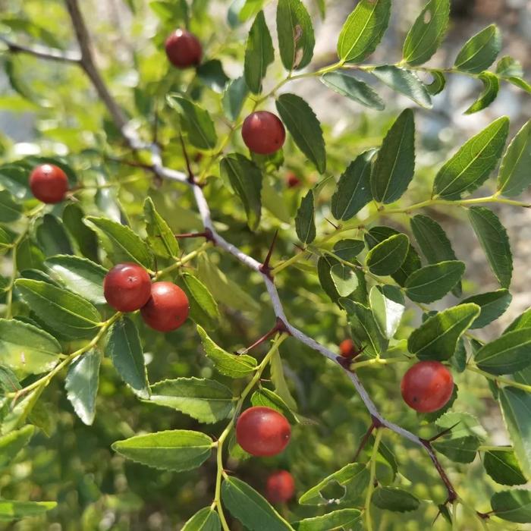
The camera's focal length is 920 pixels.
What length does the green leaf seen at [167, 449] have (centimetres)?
2.8cm, roughly.

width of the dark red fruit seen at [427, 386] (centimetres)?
It's about 1.5cm across.

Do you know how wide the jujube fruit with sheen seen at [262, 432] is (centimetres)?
About 1.5cm, judging by the image.

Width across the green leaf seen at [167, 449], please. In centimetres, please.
Just about 1.1cm.

